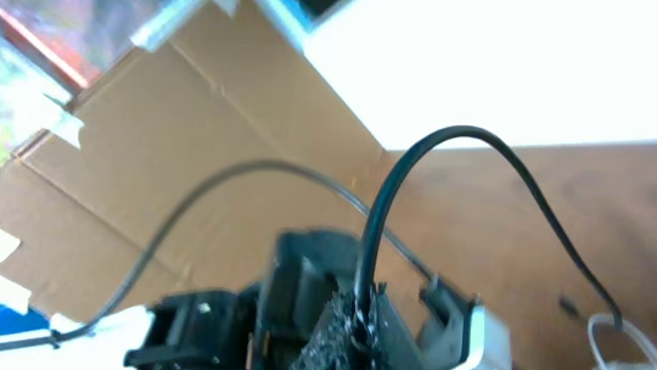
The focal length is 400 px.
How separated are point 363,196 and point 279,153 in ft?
0.788

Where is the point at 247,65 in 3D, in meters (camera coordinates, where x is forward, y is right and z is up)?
(0.975, -0.196, 0.293)

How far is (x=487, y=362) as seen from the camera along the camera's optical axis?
0.221 metres

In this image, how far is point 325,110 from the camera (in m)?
1.056

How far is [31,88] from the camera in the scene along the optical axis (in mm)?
823

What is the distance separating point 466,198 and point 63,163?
0.812 meters

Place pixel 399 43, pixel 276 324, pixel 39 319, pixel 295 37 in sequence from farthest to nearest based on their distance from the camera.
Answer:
pixel 295 37 → pixel 39 319 → pixel 399 43 → pixel 276 324

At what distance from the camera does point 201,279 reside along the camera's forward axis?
3.113 ft

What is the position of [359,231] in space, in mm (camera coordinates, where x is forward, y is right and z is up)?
(884, 71, -105)

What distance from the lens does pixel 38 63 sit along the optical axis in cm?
83.1

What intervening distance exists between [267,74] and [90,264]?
0.582 metres

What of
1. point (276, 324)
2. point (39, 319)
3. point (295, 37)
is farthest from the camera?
point (295, 37)

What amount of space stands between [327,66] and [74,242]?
2.267 ft

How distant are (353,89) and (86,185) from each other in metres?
0.636

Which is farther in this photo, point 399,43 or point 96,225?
point 96,225

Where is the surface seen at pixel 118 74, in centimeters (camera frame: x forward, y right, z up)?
(87.5, -45.3, 23.9)

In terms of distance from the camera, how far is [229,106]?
3.158 feet

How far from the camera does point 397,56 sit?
76.7cm

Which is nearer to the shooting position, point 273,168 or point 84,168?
point 84,168

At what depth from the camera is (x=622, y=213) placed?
1.554 feet

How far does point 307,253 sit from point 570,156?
20.78 inches

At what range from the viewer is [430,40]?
0.670 meters

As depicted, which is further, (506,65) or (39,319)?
(39,319)
